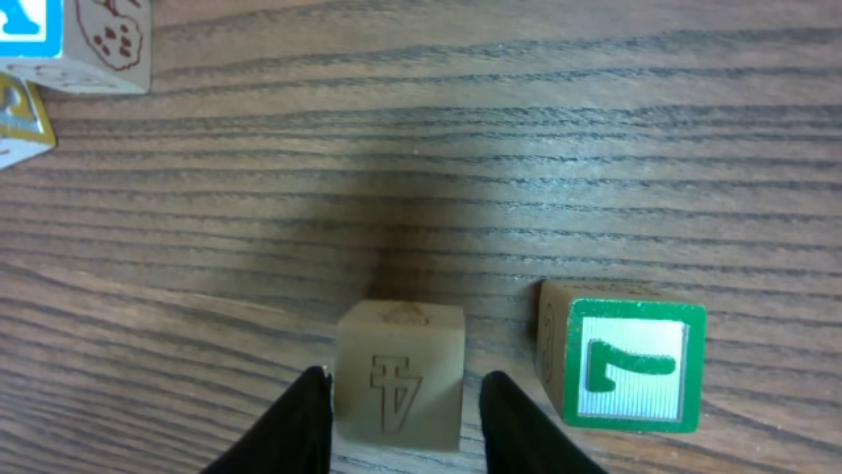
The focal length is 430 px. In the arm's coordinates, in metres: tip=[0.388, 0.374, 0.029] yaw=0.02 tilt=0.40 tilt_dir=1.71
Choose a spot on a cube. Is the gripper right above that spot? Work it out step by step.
Cube: at (401, 336)
Spot straight below the gripper: (416, 392)
Offset right in the picture: about -0.002 m
Offset up in the picture: about 0.014 m
Picture right, in the arm's axes = (cos(yaw), sin(yaw)) = (cos(0.02), sin(0.02)) = (1.000, 0.020)
Picture up, in the arm's axes = (-sin(yaw), cos(yaw)) = (-0.020, 1.000)
Move = offset right * picture right + offset up * picture up = -0.002 * (1.000, 0.020) + 0.014 * (-0.020, 1.000) = (-0.002, 0.014) m
Target = tip + move = (0.388, 0.374) + (-0.002, 0.014) = (0.386, 0.388) m
Length of the move = sqrt((-0.002)^2 + 0.014^2) = 0.014 m
Lined up (within 0.02 m)? 0.014 < 0.02, so yes
